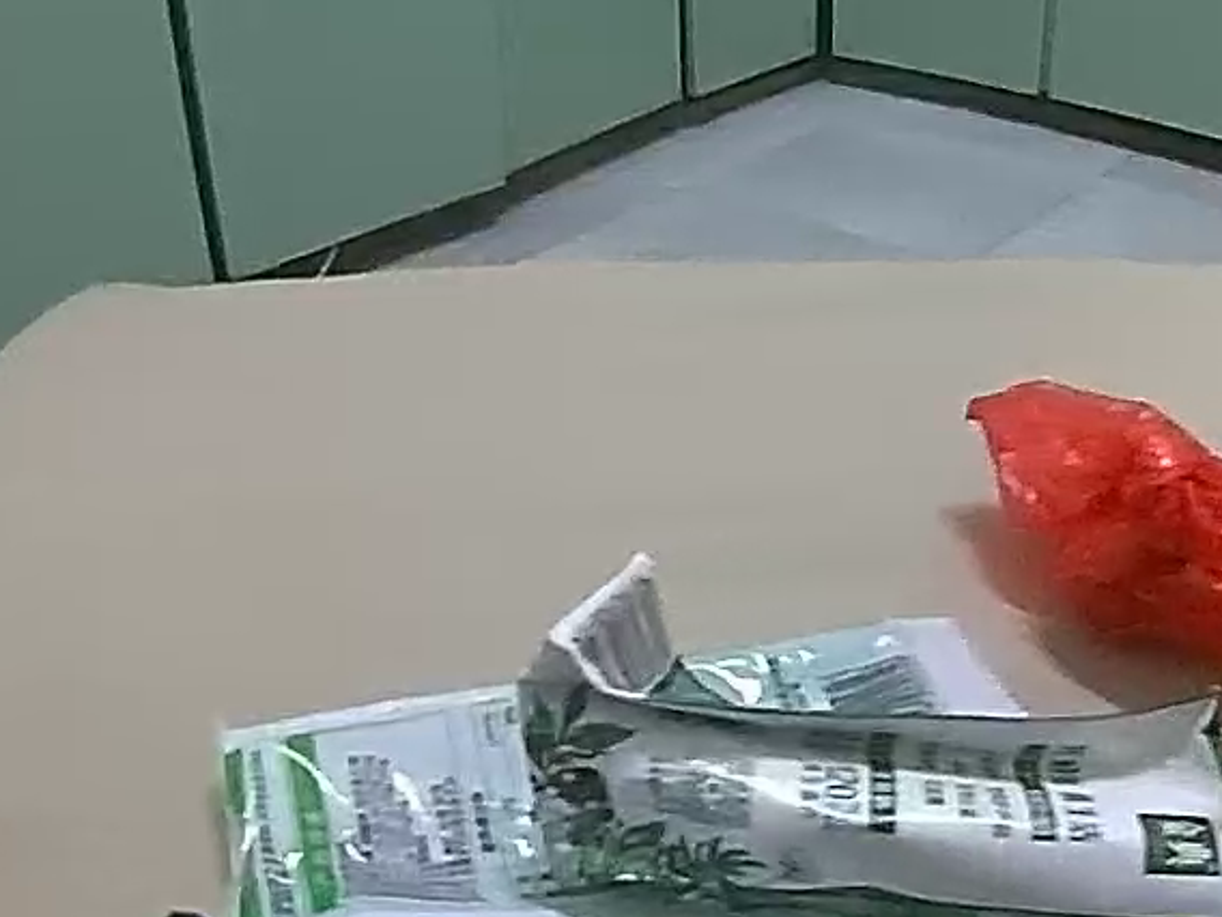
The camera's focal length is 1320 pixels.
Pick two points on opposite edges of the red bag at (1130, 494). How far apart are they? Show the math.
Actual span: about 5.0 cm
Opposite edges: (1078, 616), (1165, 417)
Span in the image = sqrt((1165 - 1078)^2 + (616 - 417)^2) = 217 px
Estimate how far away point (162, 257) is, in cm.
148.5
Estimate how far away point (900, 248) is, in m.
1.785
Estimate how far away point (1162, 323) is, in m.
0.447
